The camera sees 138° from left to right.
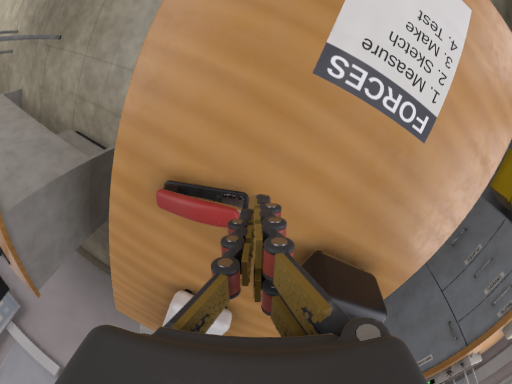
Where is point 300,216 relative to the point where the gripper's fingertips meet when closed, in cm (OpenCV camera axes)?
(7.5, 1.3, 17.7)

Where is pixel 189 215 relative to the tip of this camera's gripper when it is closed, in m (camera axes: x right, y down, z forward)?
(-0.097, 0.007, 0.134)

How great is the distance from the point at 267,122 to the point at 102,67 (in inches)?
53.64

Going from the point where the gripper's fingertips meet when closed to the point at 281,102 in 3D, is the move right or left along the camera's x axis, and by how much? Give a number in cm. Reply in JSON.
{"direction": "right", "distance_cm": 3.6}

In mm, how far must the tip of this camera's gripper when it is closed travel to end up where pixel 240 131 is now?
171

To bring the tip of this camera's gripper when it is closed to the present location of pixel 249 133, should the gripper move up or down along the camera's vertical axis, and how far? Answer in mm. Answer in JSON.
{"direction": "up", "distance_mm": 111}

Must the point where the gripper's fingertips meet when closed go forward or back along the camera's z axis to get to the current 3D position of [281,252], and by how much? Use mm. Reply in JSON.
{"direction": "back", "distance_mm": 76}

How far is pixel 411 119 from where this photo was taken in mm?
246

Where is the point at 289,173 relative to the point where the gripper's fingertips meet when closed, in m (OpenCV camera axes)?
(0.051, -0.055, 0.146)

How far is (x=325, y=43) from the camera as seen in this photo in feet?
0.728

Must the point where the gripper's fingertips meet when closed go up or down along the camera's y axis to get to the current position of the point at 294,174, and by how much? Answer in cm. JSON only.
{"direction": "up", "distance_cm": 5.4}

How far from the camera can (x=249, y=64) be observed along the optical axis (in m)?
0.249

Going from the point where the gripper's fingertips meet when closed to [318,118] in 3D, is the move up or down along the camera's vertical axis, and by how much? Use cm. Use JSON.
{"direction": "up", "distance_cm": 12.9}

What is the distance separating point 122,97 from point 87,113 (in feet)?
1.220

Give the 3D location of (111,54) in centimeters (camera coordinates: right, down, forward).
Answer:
(-88.1, -83.8, 88.8)

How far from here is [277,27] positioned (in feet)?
0.722

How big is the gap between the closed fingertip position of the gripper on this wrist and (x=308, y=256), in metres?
0.255

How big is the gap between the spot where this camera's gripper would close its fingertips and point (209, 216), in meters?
0.142

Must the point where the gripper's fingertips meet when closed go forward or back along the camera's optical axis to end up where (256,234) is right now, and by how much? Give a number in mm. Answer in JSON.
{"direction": "back", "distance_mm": 59}

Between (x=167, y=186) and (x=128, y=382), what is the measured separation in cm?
33.0
